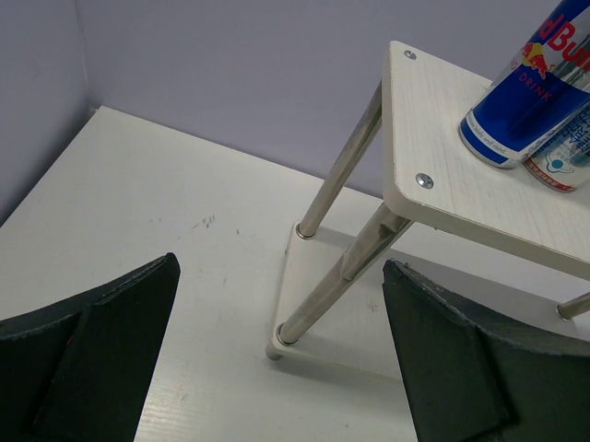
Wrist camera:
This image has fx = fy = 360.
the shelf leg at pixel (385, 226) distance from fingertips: 12cm.
